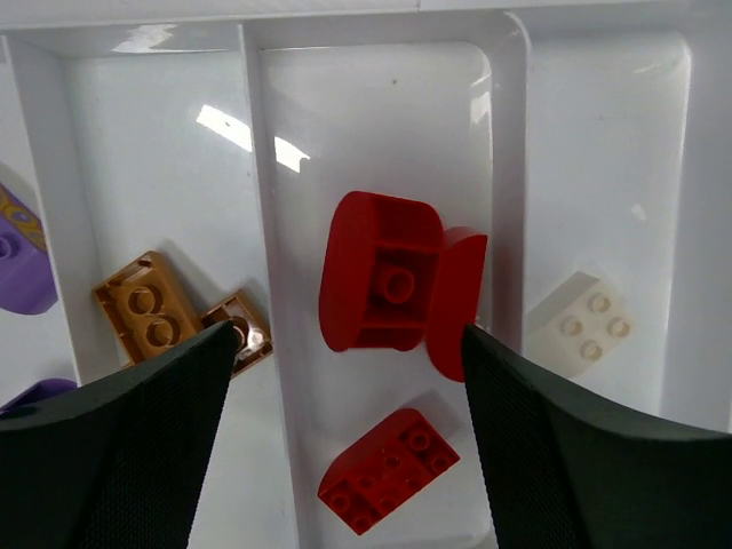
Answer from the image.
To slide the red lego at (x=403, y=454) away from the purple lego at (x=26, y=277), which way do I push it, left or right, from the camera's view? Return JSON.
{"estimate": "right"}
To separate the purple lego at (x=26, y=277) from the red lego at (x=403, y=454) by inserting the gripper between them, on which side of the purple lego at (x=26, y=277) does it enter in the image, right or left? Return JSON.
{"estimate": "right"}
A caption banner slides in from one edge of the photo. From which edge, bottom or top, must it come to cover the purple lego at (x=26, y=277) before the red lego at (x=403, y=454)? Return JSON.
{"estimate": "top"}
